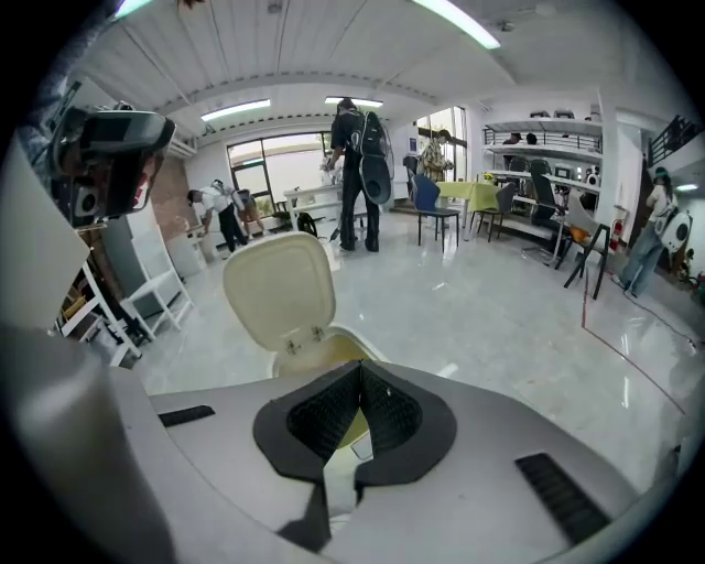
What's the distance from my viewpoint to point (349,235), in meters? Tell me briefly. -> Point (349,235) lies at roughly 1.841 m from the camera.
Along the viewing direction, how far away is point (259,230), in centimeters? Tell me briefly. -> The camera sees point (259,230) at a depth of 390.5 cm.
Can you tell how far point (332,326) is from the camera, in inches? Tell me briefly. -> In this image, the depth of point (332,326) is roughly 15.0 in.
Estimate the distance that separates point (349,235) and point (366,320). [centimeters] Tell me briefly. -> A straight line from point (349,235) to point (366,320) would be 116.1 cm long.
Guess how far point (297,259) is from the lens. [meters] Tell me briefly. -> Point (297,259) has a depth from the camera of 0.291 m.
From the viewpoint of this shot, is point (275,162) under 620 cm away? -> Yes.
